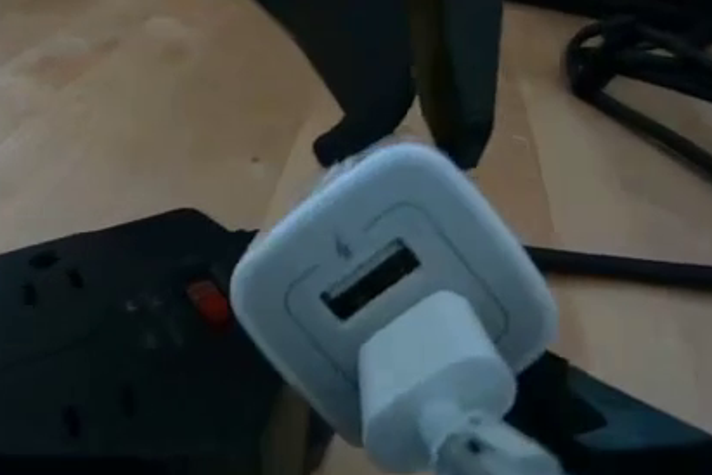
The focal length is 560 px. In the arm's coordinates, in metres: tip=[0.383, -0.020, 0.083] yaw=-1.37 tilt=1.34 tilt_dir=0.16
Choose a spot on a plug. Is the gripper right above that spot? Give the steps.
Plug: at (437, 371)
Going straight down, the gripper lands: below the picture
Error right in the picture ≈ 0.001 m
Error up in the picture ≈ -0.033 m (measured in the arm's xy plane; from this camera angle, the point appears above the landing spot)
Picture right, in the arm's axes = (cos(yaw), sin(yaw)) = (cos(-1.37), sin(-1.37)) = (0.199, -0.980)
Picture up, in the arm's axes = (-sin(yaw), cos(yaw)) = (0.980, 0.199)
Move = error right × picture right + error up × picture up = 0.001 × (0.199, -0.980) + (-0.033) × (0.980, 0.199) = (-0.032, -0.008) m
Target = tip + move = (0.383, -0.020) + (-0.032, -0.008) = (0.351, -0.028) m
Distance to move = √((-0.032)² + (-0.008)²) = 0.033 m
Lined up (within 0.02 m)? 0.033 ≥ 0.02, so no
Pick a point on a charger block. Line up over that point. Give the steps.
Charger block: at (470, 247)
Going straight down, the gripper lands: below the picture
Error right in the picture ≈ 0.007 m
Error up in the picture ≈ -0.017 m (measured in the arm's xy plane; from this camera angle, the point appears above the landing spot)
Picture right, in the arm's axes = (cos(yaw), sin(yaw)) = (cos(-1.37), sin(-1.37)) = (0.199, -0.980)
Picture up, in the arm's axes = (-sin(yaw), cos(yaw)) = (0.980, 0.199)
Move = error right × picture right + error up × picture up = 0.007 × (0.199, -0.980) + (-0.017) × (0.980, 0.199) = (-0.015, -0.010) m
Target = tip + move = (0.383, -0.020) + (-0.015, -0.010) = (0.368, -0.030) m
Distance to move = √((-0.015)² + (-0.010)²) = 0.018 m
Lined up before the move (within 0.02 m)? 0.018 < 0.02, so yes
